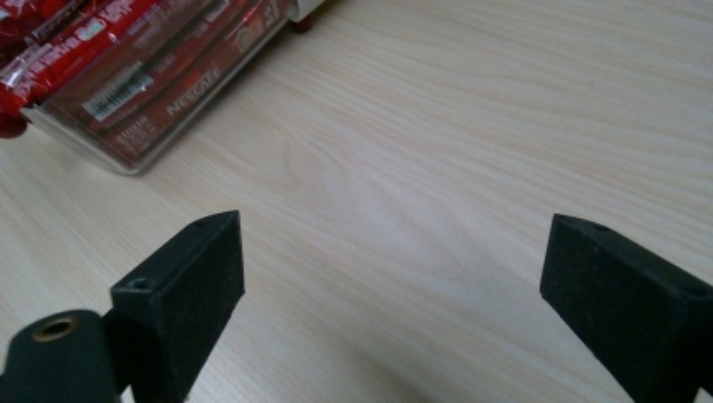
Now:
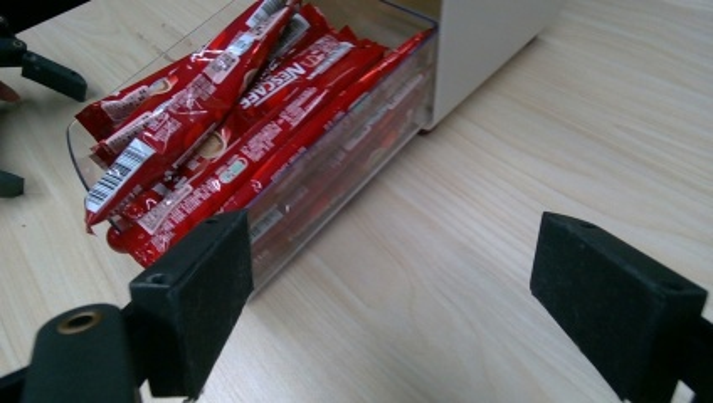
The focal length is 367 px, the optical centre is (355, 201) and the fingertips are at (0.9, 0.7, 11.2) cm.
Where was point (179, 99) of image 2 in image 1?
out of view
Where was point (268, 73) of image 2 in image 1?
out of view
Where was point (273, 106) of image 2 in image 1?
out of view
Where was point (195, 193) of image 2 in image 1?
[55, 49]
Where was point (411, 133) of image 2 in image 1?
[279, 23]
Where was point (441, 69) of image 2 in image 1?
out of view
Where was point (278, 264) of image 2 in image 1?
[163, 140]
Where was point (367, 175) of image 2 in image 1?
[241, 58]
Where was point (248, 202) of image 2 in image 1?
[105, 49]
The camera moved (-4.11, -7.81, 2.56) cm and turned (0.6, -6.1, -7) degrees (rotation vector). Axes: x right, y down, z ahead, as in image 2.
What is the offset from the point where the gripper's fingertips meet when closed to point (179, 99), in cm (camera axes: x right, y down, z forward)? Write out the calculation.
In image 1: out of view, so can't triangulate
Depth ≈ 16.3 cm
Right of the camera = (x − centre x) × depth ÷ focal length = (179 − 355) × 16.3 ÷ 367 = -7.8 cm
Down from the camera = (y − centre y) × depth ÷ focal length = (99 − 201) × 16.3 ÷ 367 = -4.5 cm
Offset = (right, down, depth) − fingertips = (-7.8, -4.5, 16.3) − (0.9, 0.7, 11.2) = (-8.7, -5.2, 5.1) cm
Would closing now pinch that exact spot? no
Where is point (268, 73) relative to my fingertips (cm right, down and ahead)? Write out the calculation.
In image 1: out of view, so can't triangulate
Depth ≈ 19.4 cm
Right of the camera = (x − centre x) × depth ÷ focal length = (268 − 355) × 19.4 ÷ 367 = -4.6 cm
Down from the camera = (y − centre y) × depth ÷ focal length = (73 − 201) × 19.4 ÷ 367 = -6.8 cm
Offset = (right, down, depth) − fingertips = (-4.6, -6.8, 19.4) − (0.9, 0.7, 11.2) = (-5.5, -7.5, 8.2) cm
Would closing now pinch that exact spot? no
